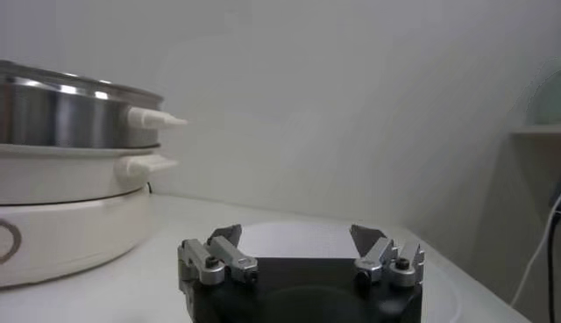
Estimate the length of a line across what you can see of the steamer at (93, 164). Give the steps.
Real size ≈ 21.8 cm
Opposite edges: (93, 79), (93, 267)
Size in pixels = 267 - 79 = 188 px
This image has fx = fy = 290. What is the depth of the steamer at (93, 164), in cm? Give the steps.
Distance = focal length × real size / size in pixels = 290 × 21.8 / 188 = 33.6 cm
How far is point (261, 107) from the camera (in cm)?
70.4
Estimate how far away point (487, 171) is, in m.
0.744
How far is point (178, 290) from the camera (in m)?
0.334
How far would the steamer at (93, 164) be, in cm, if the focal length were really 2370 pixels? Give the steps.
Distance = focal length × real size / size in pixels = 2370 × 21.8 / 188 = 274.8 cm
